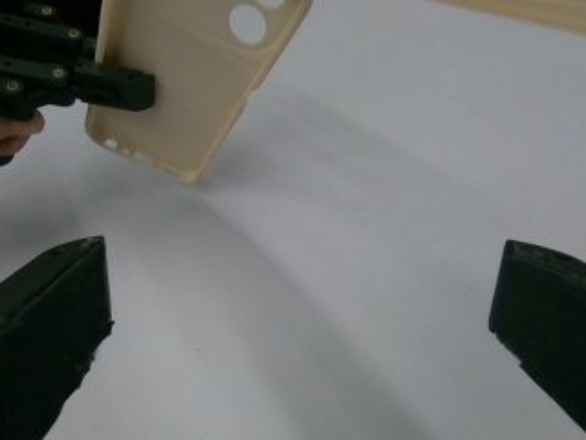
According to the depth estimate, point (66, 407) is 8.2 in from the camera.
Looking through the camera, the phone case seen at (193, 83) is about 8.5 in away.
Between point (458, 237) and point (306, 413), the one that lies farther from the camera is point (458, 237).
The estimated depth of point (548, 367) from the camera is 3.2 in.
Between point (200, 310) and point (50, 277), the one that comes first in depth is point (50, 277).
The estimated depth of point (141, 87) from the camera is 8.3 in.
